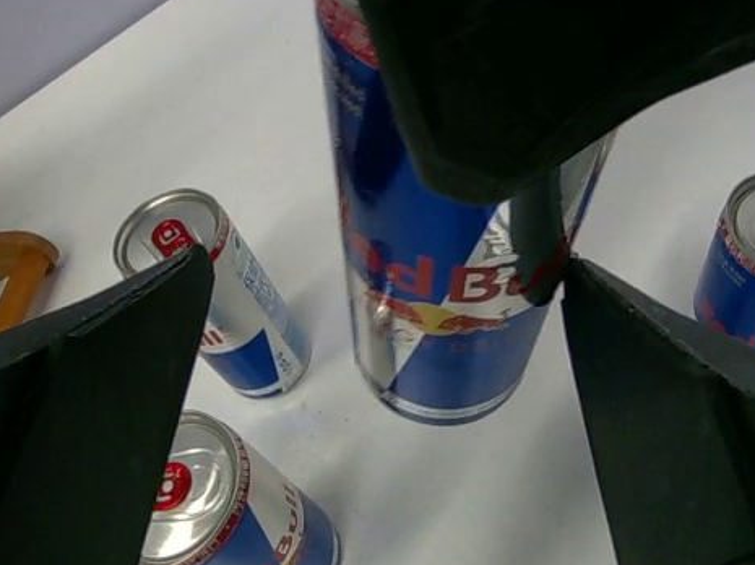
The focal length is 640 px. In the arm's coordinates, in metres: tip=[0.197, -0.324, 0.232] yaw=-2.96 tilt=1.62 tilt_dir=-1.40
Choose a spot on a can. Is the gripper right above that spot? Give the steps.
Can: at (421, 247)
Where the gripper would land: (470, 527)
Gap right in the picture ≈ 0.014 m (measured in the arm's xy plane; from this camera angle, the point appears left of the landing spot)
Gap up in the picture ≈ -0.019 m (measured in the arm's xy plane; from this camera angle, the point appears above the landing spot)
Picture right, in the arm's axes = (cos(yaw), sin(yaw)) = (cos(-2.96), sin(-2.96)) = (-0.984, -0.181)
Picture up, in the arm's axes = (-sin(yaw), cos(yaw)) = (0.181, -0.984)
Move = gap right × picture right + gap up × picture up = 0.014 × (-0.984, -0.181) + (-0.019) × (0.181, -0.984) = (-0.017, 0.016) m
Goal = tip + move = (0.197, -0.324) + (-0.017, 0.016) = (0.180, -0.308) m
Distance to move = √((-0.017)² + 0.016²) = 0.023 m
Lined up (within 0.02 m)? 0.023 ≥ 0.02, so no
